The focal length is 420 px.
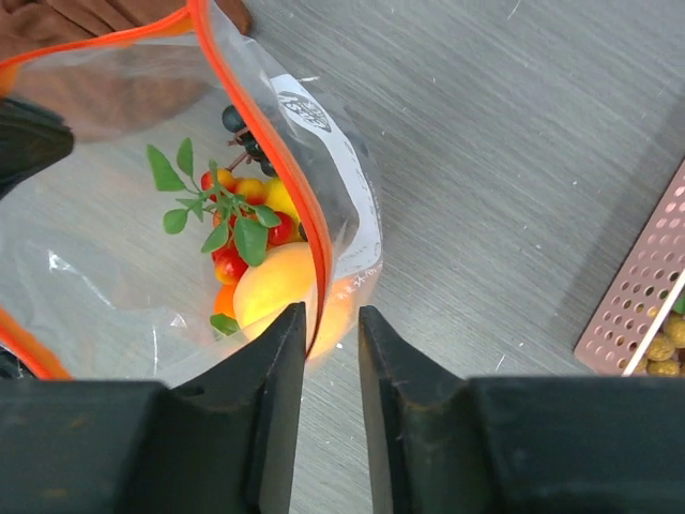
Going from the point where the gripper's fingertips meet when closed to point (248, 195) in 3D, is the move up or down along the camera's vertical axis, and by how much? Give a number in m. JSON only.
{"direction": "up", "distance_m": 0.065}

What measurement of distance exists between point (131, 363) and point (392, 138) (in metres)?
0.324

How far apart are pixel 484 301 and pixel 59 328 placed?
40.5 cm

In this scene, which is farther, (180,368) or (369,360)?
(180,368)

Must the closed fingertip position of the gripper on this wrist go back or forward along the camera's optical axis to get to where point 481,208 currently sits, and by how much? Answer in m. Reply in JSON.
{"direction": "forward", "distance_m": 0.227}

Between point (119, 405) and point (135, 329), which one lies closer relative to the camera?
point (119, 405)

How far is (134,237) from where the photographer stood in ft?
1.279

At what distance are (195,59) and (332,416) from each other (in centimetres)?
34.8

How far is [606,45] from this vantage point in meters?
0.358

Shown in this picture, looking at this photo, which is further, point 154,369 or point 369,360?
point 154,369

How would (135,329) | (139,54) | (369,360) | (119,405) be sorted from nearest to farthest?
(119,405), (369,360), (139,54), (135,329)

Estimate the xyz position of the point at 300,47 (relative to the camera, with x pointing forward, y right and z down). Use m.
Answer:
(0.367, -0.032, -0.188)

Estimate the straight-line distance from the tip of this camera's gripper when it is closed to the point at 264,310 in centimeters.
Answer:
11.9

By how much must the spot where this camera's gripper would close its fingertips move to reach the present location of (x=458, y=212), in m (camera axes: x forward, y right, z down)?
(0.228, 0.112, -0.062)

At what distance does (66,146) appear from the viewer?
18.3 cm

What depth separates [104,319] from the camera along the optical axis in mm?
399

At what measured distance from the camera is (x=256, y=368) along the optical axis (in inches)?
3.43

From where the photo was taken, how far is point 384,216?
1.247 ft

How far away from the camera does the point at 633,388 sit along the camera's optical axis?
0.035 meters

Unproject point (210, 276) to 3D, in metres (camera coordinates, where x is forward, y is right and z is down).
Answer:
(0.390, -0.117, 0.014)

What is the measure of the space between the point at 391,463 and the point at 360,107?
0.348m

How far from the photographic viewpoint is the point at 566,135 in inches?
14.45

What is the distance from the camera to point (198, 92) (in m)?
0.372

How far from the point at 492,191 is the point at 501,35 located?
0.133 metres

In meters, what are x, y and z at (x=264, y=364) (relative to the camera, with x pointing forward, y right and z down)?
(0.090, -0.015, 0.022)

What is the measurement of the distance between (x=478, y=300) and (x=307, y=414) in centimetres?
19.4

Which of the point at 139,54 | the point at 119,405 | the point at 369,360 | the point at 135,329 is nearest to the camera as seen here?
the point at 119,405
